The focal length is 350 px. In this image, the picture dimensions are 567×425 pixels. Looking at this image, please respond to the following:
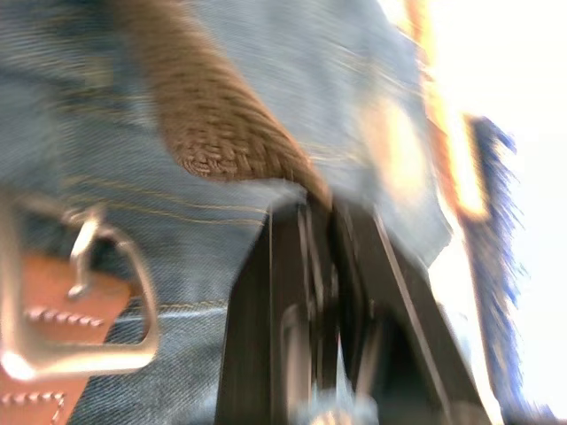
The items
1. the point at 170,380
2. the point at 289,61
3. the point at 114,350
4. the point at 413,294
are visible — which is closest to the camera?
the point at 413,294

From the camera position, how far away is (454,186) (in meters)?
0.47

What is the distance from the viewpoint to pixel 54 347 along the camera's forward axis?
7.0 cm

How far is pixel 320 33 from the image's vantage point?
26.2 cm

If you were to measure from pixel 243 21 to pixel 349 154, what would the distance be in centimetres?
11.9

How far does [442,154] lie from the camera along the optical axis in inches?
18.42

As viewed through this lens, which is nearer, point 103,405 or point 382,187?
point 103,405

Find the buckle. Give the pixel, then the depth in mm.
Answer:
[89,301], 86 mm

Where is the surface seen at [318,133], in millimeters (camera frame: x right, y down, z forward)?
(23, -50, 236)

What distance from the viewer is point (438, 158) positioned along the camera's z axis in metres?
0.46

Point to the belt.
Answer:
(213, 133)

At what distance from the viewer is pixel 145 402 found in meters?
0.10

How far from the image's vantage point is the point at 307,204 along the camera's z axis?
7.7 centimetres

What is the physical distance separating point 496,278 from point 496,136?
19.4cm

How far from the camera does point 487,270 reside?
471 millimetres

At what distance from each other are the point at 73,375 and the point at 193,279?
0.06 m

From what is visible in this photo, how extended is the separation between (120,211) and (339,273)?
0.08 metres

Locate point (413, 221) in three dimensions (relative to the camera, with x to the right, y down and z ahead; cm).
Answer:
(12.9, 1.4, 35.0)

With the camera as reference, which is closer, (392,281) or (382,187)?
(392,281)
